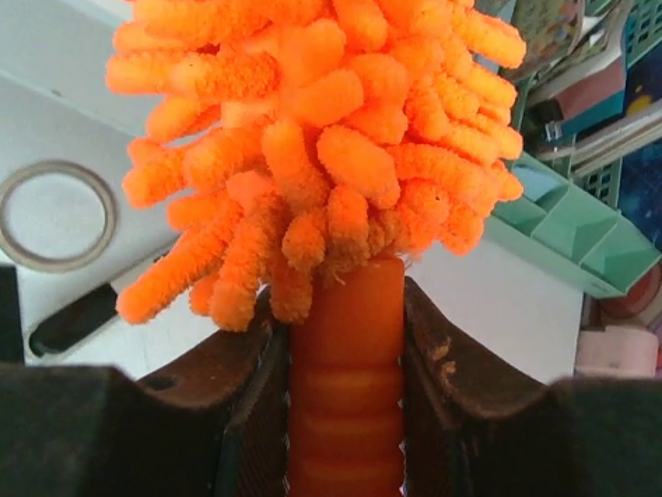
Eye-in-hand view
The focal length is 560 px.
Estimate how far the spot at pixel <49, 109> lies from the spot at pixel <403, 91> in the physical scene. (Unit: inches)
Answer: 18.8
camera to the spot at pixel <426, 434> longer than camera to the spot at pixel <612, 76>? (yes/no)
Answer: No
Is the spot at pixel <49, 109> located more distant from the camera compared to the spot at pixel <403, 91>? (yes/no)
Answer: Yes
